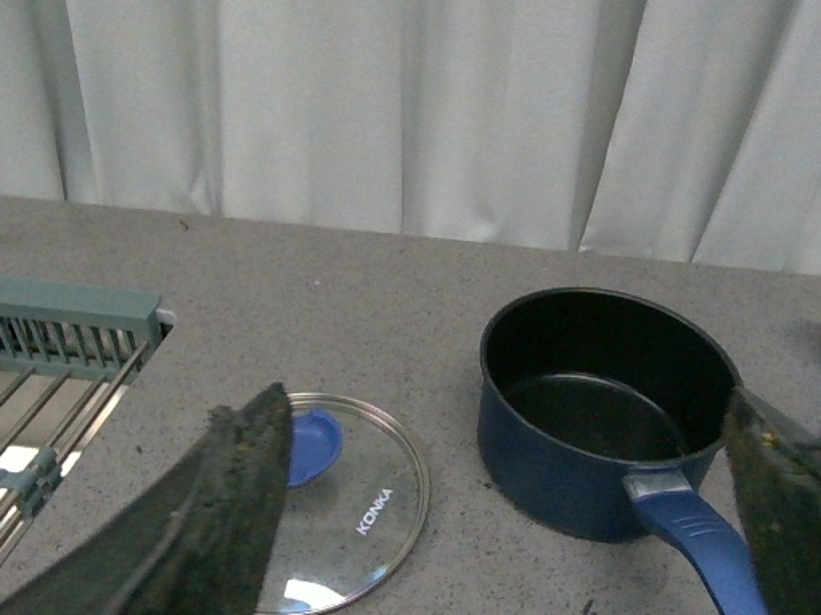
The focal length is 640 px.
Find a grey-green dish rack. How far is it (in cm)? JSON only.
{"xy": [34, 358], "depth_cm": 61.6}
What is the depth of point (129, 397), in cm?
49.0
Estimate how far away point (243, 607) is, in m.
0.083
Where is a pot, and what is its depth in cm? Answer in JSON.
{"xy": [609, 390], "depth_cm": 51.4}
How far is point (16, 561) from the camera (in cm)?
37.3
